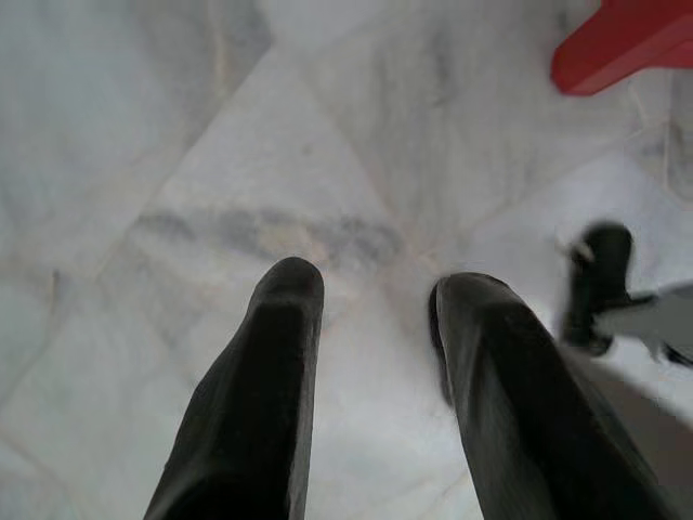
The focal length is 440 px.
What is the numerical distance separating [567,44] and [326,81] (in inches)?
12.97

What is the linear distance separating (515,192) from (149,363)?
0.58 metres

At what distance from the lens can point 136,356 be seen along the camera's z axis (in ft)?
2.13

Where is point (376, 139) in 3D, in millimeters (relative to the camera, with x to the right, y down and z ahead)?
(38, -168, 612)

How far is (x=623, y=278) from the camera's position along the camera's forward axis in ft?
2.02

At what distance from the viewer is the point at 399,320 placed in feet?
2.07

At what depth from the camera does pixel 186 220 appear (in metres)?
0.63

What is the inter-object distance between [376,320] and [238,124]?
0.34m

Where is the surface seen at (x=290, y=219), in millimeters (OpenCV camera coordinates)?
(-82, -57, 620)

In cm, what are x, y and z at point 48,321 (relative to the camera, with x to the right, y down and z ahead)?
(-43.9, 8.9, 64.2)

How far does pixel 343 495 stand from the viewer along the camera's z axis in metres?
0.65

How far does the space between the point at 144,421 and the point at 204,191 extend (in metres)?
0.35

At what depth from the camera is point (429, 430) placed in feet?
2.13

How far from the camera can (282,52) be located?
602 mm

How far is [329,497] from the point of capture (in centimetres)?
64.9

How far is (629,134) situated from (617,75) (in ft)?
0.34

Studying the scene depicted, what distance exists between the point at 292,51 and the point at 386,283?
34.5 cm

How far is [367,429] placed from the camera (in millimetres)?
643
